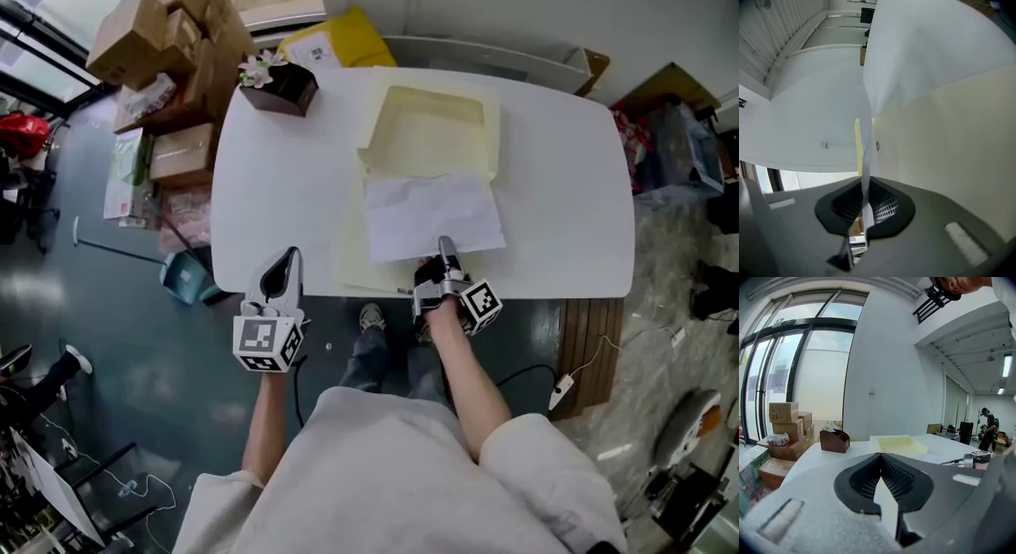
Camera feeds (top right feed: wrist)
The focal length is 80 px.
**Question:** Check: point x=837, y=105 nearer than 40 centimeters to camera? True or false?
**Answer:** False

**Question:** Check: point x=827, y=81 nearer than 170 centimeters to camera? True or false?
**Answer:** True

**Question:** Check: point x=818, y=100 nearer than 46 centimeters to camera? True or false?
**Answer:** False

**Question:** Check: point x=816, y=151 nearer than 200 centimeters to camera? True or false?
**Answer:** True

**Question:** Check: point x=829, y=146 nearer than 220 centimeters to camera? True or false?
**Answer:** True

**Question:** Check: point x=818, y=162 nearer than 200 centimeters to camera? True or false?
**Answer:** True

